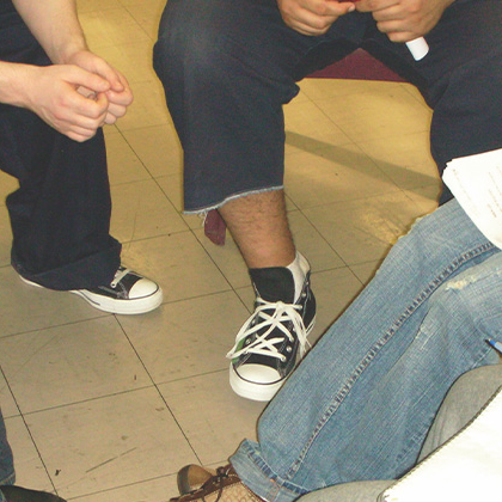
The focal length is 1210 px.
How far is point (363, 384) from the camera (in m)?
1.250
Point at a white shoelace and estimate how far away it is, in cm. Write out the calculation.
Location: (268, 329)
Endpoints: (226, 353), (301, 316)
Apparent size = √((301 − 226)² + (353 − 316)²) = 84 px
Actual size ≈ 10.9 cm
Depth = focal length × actual size / apparent size = 1210 × 10.9 / 84 = 157.0 cm
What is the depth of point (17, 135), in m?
1.568
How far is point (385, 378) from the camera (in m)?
1.226
